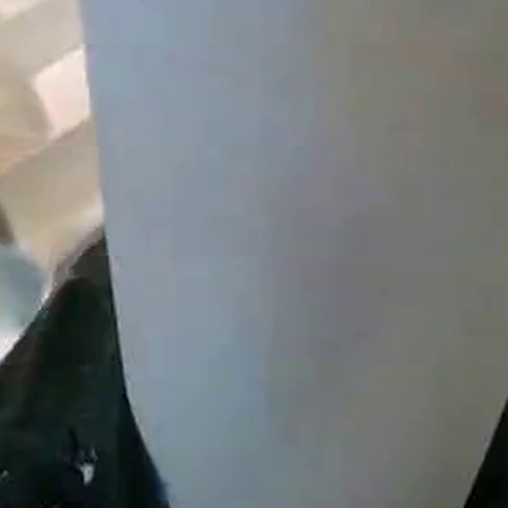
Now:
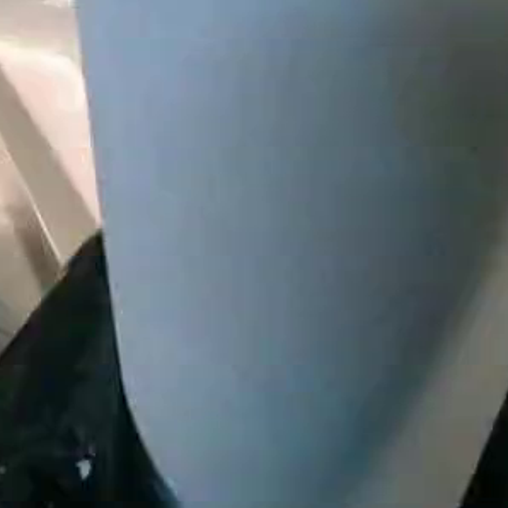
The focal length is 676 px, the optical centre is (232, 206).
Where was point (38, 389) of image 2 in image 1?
on the gripper
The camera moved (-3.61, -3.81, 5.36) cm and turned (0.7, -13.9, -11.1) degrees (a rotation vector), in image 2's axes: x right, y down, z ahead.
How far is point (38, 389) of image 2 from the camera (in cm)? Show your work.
Match in image 1: it moves with the camera, so can't triangulate
Depth by eye ≈ 6.6 cm
